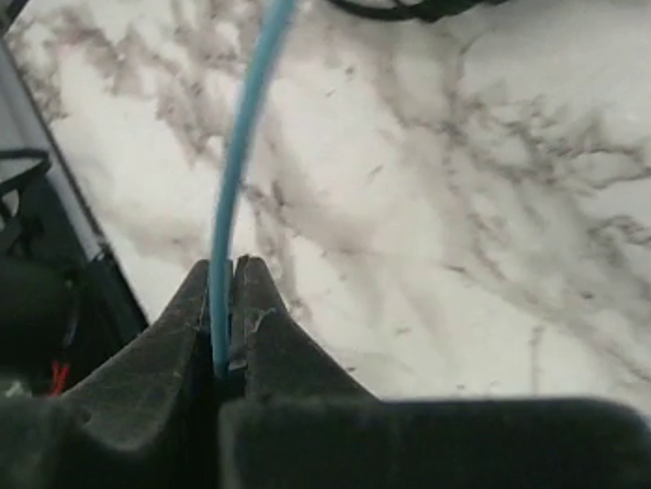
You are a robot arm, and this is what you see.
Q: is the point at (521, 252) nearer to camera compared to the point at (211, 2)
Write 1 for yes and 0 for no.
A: 1
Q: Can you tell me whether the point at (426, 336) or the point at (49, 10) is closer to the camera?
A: The point at (426, 336)
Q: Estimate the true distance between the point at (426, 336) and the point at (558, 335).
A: 5.3 cm
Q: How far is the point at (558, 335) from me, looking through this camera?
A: 28.1 cm
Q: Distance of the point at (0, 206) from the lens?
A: 45.6 cm
